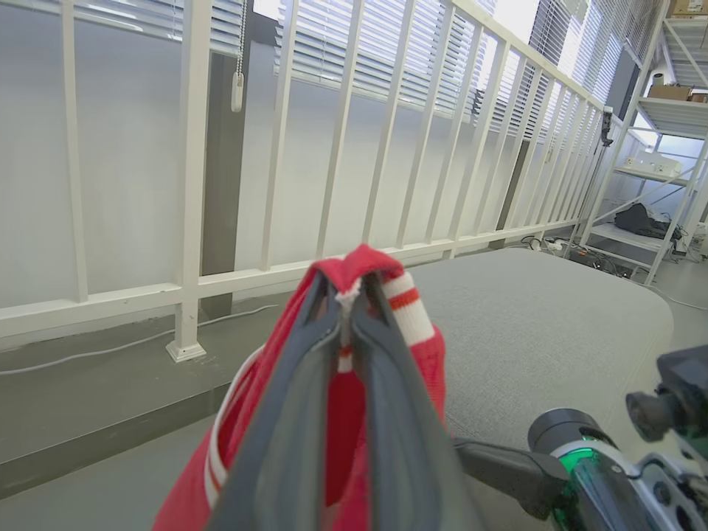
The distance between the lens and the surface at x=571, y=37 is 2.14 m.
Along the camera's viewing axis, the surface at x=158, y=467 is 0.64 m out.
From the lens, the surface at x=233, y=33 is about 0.76 m away.
The surface at x=548, y=504 sits 0.16 m from the camera.
Measured from the camera, the surface at x=598, y=48 is 2.49 m away.
A straight line from the surface at x=598, y=48 to the surface at x=338, y=136 would be 2.61 m long.
